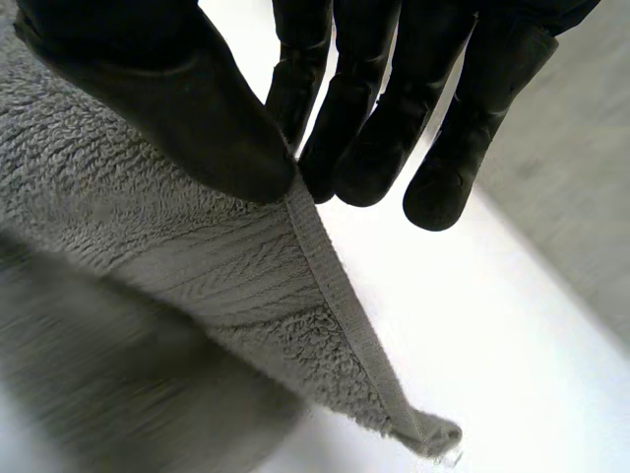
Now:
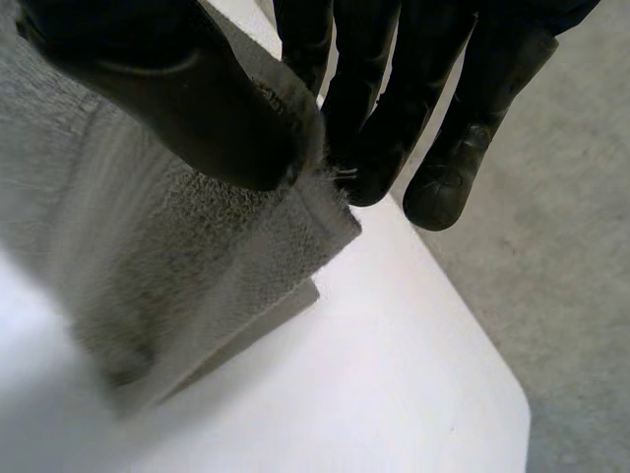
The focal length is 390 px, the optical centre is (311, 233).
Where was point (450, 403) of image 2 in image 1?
out of view
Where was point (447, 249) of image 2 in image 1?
[587, 278]
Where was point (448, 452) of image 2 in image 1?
out of view
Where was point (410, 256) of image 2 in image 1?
[546, 289]
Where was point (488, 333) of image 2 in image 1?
out of view
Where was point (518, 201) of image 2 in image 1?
out of view
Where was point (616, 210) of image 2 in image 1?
out of view
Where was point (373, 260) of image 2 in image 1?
[509, 298]
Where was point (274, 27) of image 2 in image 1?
hidden
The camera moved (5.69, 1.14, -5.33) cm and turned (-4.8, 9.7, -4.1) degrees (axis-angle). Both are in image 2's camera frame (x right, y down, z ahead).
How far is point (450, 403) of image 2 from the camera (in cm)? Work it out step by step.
In image 1: out of view, so can't triangulate
Estimated depth: about 44.4 cm
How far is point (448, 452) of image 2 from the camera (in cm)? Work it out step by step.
In image 1: out of view, so can't triangulate
Estimated depth: about 39.4 cm
